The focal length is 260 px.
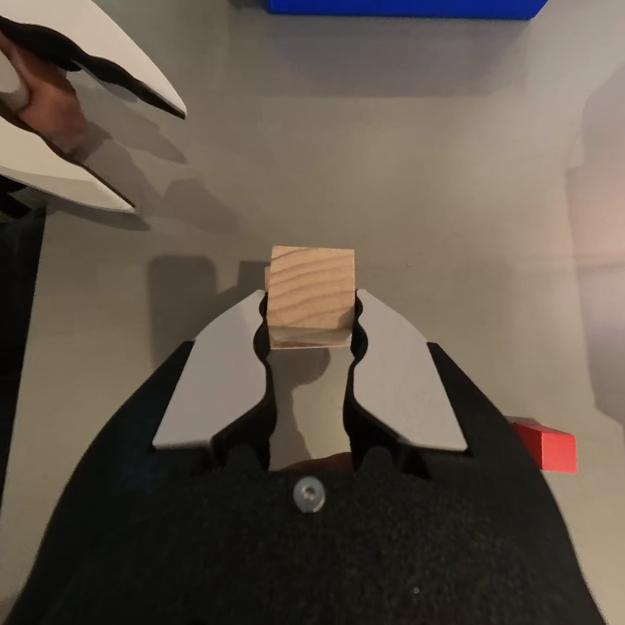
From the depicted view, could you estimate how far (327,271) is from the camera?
0.119 m

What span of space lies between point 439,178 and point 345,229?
99mm

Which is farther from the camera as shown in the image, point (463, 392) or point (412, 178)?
point (412, 178)

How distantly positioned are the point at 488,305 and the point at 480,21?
0.290 meters

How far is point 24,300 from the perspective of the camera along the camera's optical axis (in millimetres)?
316

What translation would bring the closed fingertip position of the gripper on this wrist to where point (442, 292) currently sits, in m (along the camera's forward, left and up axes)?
(0.076, -0.109, 0.007)

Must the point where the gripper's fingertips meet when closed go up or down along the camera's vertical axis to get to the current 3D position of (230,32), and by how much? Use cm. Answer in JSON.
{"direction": "up", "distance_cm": 25.0}

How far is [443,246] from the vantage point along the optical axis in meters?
0.225

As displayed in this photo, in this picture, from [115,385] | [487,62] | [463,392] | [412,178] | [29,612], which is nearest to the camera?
[29,612]

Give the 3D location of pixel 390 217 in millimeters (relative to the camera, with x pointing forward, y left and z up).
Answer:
(226, -68, 82)

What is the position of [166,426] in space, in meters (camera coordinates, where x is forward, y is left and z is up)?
(0.064, 0.036, -0.028)

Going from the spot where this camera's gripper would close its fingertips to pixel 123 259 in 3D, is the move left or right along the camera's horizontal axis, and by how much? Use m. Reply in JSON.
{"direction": "left", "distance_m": 0.148}

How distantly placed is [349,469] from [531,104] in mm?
369

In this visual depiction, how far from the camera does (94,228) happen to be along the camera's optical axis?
0.686 ft

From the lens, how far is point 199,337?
3.66 inches

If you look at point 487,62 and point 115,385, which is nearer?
point 115,385

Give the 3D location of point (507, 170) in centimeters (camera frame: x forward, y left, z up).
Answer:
(24.0, -17.9, 13.0)

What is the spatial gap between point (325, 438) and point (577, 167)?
0.335 m

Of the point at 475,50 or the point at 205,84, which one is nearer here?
the point at 205,84

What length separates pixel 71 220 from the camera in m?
0.209

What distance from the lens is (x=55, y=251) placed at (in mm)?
204

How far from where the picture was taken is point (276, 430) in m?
0.195

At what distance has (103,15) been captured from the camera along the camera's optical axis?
12.7 centimetres

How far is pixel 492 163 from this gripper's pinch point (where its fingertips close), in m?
0.230

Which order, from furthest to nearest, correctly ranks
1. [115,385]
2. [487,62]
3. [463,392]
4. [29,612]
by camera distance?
[487,62] → [115,385] → [463,392] → [29,612]

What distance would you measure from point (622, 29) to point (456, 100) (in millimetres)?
209

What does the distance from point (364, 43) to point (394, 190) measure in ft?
0.503
